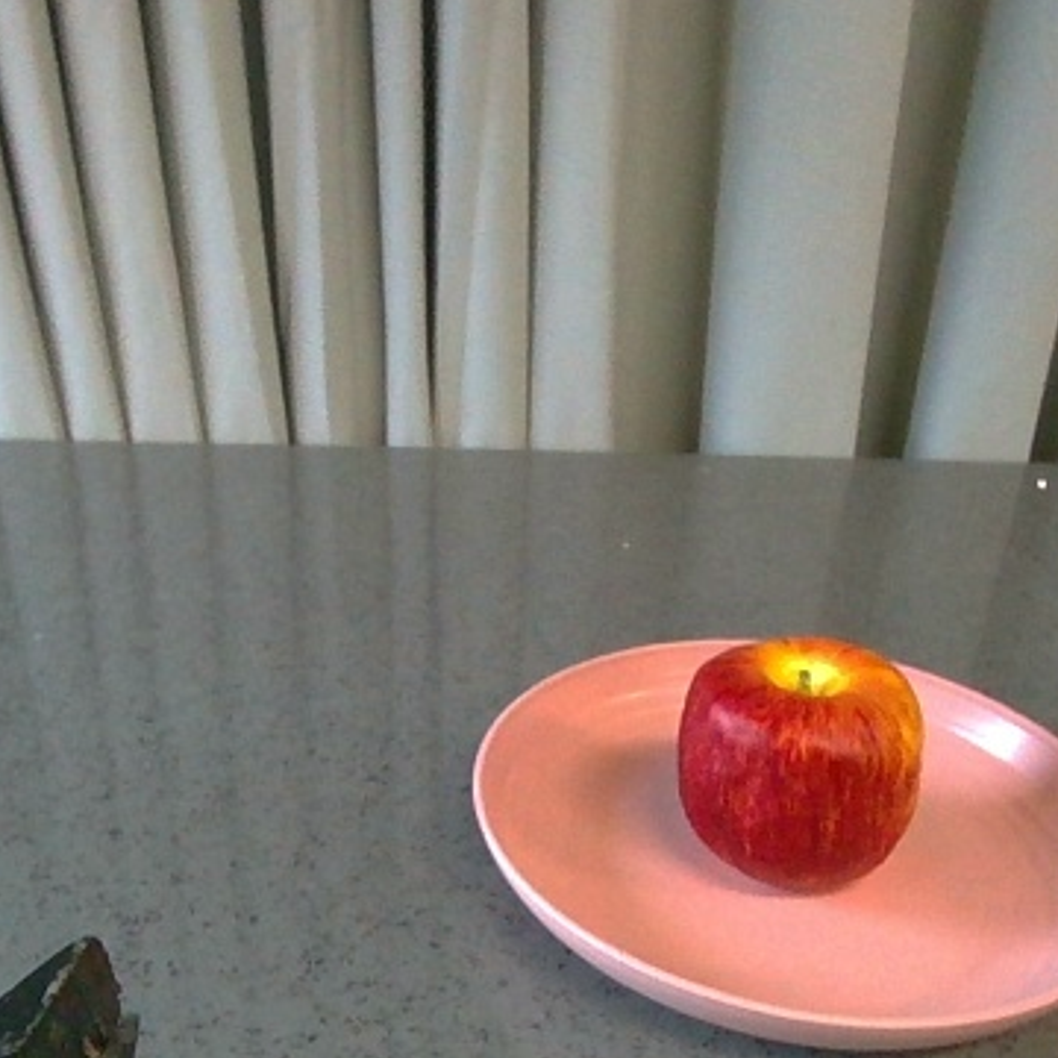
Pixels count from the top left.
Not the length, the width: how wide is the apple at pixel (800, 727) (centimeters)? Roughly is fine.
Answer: 7 centimeters.
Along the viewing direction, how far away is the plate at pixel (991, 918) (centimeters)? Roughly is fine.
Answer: 34 centimeters.
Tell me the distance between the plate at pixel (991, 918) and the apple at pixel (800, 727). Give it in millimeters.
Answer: 87 millimeters.
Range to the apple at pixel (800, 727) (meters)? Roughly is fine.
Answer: 0.31 meters.
